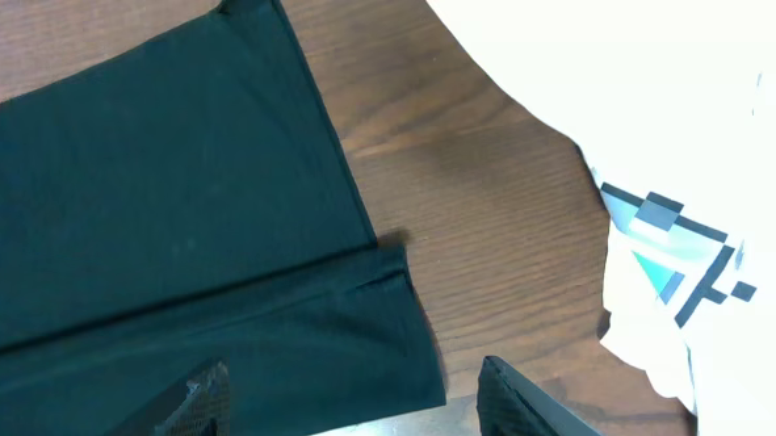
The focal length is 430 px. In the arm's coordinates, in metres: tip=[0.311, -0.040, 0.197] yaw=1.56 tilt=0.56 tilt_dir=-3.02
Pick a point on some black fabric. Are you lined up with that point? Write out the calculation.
Black fabric: at (155, 242)
Where the gripper would land: (376, 322)
Error right in the picture ≈ -0.166 m
Error up in the picture ≈ 0.057 m
Picture right, in the arm's axes = (cos(yaw), sin(yaw)) = (cos(1.56), sin(1.56)) = (0.011, 1.000)
Picture up, in the arm's axes = (-sin(yaw), cos(yaw)) = (-1.000, 0.011)
Move = error right × picture right + error up × picture up = -0.166 × (0.011, 1.000) + 0.057 × (-1.000, 0.011) = (-0.059, -0.165) m
Goal = tip + move = (0.311, -0.040) + (-0.059, -0.165) = (0.252, -0.205) m
Distance to move = √((-0.059)² + (-0.165)²) = 0.175 m
Lined up (within 0.02 m)? 0.175 ≥ 0.02, so no
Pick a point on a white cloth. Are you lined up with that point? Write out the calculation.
White cloth: at (642, 76)
Where the gripper would land: (376, 322)
Error right in the picture ≈ 0.161 m
Error up in the picture ≈ 0.151 m
Picture right, in the arm's axes = (cos(yaw), sin(yaw)) = (cos(1.56), sin(1.56)) = (0.011, 1.000)
Picture up, in the arm's axes = (-sin(yaw), cos(yaw)) = (-1.000, 0.011)
Move = error right × picture right + error up × picture up = 0.161 × (0.011, 1.000) + 0.151 × (-1.000, 0.011) = (-0.149, 0.163) m
Goal = tip + move = (0.311, -0.040) + (-0.149, 0.163) = (0.162, 0.123) m
Distance to move = √((-0.149)² + 0.163²) = 0.221 m
Lined up (within 0.02 m)? 0.221 ≥ 0.02, so no
